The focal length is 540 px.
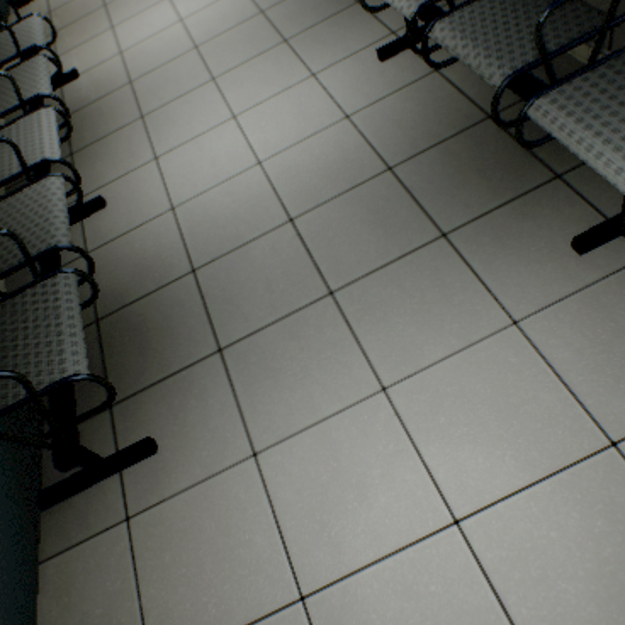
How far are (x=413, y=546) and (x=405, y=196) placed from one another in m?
1.45

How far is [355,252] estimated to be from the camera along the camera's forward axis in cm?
227

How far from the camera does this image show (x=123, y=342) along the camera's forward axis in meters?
2.38

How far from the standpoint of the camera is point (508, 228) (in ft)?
6.87

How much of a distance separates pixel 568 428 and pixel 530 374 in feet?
0.69

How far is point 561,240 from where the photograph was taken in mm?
1989

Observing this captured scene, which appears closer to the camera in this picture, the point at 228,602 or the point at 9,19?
the point at 228,602

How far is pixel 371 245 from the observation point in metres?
2.26

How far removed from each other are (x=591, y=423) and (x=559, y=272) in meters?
0.58

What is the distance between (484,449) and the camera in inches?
64.0

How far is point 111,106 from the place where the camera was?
12.1 ft

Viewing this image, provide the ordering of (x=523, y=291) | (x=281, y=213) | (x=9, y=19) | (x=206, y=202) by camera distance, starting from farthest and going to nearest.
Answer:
1. (x=9, y=19)
2. (x=206, y=202)
3. (x=281, y=213)
4. (x=523, y=291)

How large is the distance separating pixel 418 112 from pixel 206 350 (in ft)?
5.00

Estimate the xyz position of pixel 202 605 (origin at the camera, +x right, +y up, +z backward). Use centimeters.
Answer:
(-33, -90, -161)

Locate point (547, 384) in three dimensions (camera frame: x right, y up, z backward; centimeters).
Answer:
(74, -23, -169)

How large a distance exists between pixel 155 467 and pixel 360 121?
1900 millimetres

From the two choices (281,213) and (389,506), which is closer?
(389,506)

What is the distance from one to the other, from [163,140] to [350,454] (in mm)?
2311

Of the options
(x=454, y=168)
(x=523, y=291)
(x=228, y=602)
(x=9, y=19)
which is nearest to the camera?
(x=228, y=602)

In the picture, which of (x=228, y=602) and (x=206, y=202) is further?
(x=206, y=202)

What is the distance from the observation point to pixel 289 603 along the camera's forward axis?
5.03 feet

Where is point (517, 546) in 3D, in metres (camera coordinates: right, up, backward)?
(0.56, -0.64, -1.44)

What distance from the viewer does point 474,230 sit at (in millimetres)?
2141
